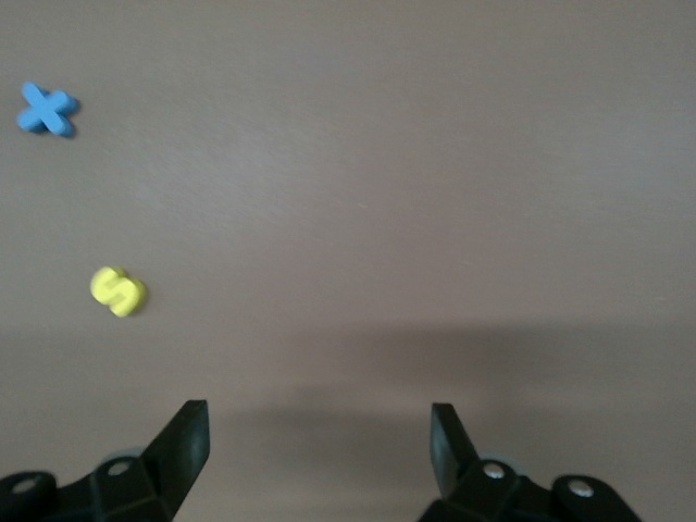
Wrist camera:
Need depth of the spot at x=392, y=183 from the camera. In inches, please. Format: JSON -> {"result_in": 8.9}
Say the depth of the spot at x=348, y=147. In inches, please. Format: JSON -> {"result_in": 8.9}
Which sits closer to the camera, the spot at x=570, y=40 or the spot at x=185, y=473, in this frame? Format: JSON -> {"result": "spot at x=185, y=473"}
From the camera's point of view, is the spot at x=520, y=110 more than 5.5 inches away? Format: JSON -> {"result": true}
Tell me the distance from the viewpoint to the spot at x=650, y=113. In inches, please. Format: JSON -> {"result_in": 8.7}
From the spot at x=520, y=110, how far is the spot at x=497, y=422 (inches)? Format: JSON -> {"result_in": 6.6}
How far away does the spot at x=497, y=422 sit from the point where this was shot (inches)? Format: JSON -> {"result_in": 8.9}
